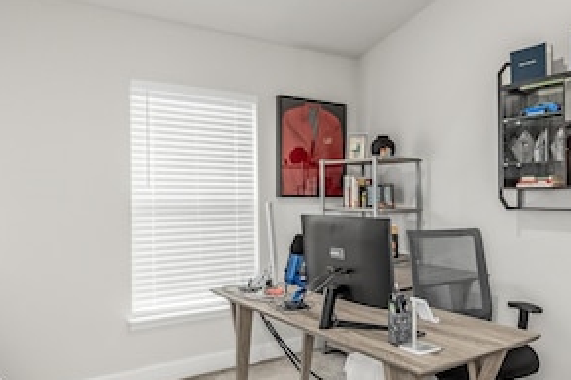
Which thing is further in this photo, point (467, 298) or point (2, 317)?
point (2, 317)

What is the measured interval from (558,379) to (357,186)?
6.24 feet

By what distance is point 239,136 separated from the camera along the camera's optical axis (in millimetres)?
4128

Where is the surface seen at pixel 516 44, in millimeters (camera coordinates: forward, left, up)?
(3116, -1459, 915)

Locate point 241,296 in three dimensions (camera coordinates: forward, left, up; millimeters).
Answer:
(2791, 200, -544)

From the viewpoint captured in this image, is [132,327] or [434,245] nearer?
[434,245]

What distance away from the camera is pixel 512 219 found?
314 centimetres

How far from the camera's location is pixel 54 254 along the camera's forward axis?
348 centimetres

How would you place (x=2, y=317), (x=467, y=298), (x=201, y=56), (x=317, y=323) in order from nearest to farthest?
(x=317, y=323)
(x=467, y=298)
(x=2, y=317)
(x=201, y=56)

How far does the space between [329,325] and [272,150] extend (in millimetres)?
2265

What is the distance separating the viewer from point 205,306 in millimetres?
3954

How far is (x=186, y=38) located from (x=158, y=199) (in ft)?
3.76

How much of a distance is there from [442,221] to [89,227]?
91.7 inches

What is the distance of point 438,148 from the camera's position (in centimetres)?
372

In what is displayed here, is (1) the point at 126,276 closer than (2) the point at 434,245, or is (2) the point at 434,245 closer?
(2) the point at 434,245

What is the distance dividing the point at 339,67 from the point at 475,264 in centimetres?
234

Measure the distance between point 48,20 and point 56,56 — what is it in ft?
0.69

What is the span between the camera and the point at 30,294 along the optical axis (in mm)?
3409

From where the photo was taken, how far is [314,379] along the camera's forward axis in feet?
12.1

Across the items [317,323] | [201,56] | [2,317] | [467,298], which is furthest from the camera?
[201,56]

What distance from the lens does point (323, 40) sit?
423cm

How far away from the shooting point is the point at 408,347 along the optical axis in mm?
1830

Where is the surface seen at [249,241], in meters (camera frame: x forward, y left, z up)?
(4.16, 0.24, -0.39)
